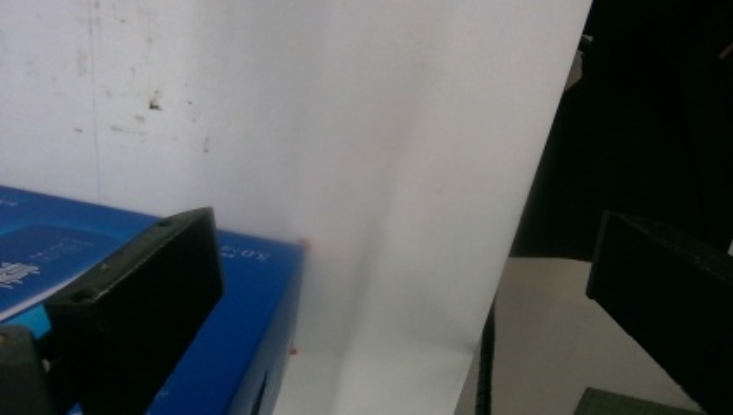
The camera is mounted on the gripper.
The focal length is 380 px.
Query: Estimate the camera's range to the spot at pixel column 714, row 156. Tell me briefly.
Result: Estimated at 31.4 centimetres.
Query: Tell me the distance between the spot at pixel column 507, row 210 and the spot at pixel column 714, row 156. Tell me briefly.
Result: About 21.3 centimetres.
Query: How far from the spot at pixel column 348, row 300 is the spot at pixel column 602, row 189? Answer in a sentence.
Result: The distance is about 26.2 centimetres.
